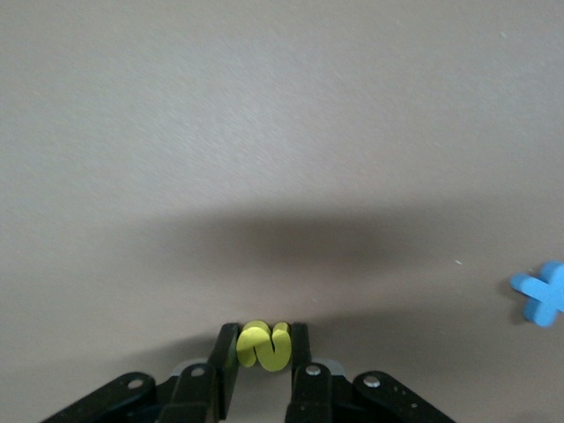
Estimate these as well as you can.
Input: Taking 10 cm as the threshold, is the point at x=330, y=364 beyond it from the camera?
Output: yes
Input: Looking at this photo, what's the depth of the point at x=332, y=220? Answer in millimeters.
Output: It's 153 mm away.
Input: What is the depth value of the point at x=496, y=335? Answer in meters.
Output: Its depth is about 0.161 m.
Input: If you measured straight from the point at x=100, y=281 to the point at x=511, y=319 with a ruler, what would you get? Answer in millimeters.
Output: Approximately 192 mm.
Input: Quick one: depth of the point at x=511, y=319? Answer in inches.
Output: It's roughly 6.3 in from the lens.
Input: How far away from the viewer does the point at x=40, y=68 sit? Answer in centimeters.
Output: Its depth is about 14.4 cm.
